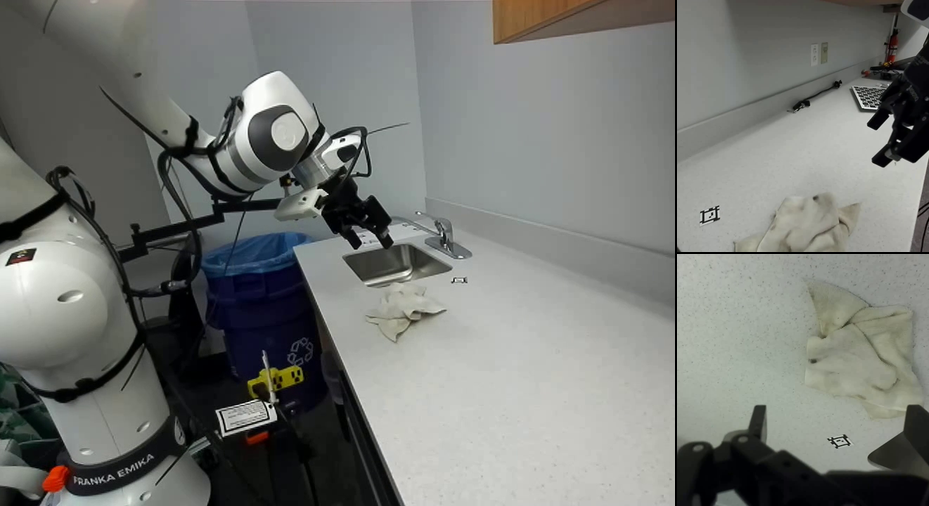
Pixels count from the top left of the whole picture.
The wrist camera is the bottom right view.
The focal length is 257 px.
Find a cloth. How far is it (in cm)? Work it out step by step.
Position in the image: (857, 362)
Edges: (806, 348), (913, 350)
Size in pixels = √((913 - 806)² + (350 - 348)²) = 107 px
Physical size ≈ 14.7 cm
Distance from the camera = focal length · physical size / size in pixels = 257 · 14.7 / 107 = 35.3 cm
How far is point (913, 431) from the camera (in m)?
0.149
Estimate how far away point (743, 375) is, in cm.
43.2
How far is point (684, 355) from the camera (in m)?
0.421
